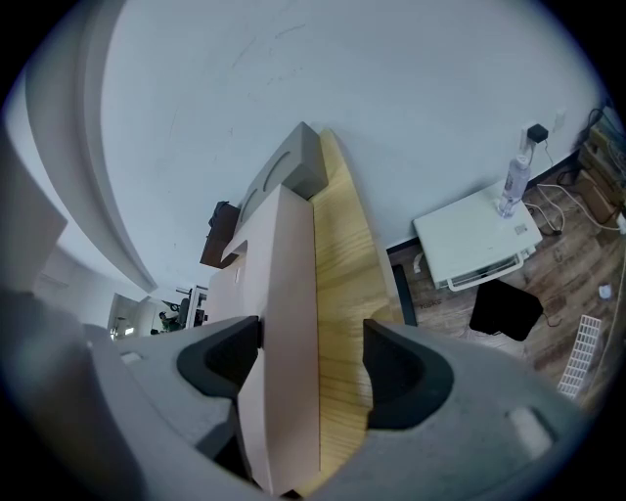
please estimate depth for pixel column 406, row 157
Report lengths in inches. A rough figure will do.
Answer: 12
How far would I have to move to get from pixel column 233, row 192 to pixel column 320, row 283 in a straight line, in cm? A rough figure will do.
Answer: 42
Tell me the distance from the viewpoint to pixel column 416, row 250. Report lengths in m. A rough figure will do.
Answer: 0.72
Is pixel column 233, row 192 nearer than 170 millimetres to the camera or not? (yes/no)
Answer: No
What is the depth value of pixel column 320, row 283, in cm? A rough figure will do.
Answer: 15
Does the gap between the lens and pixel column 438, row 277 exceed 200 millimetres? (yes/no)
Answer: Yes
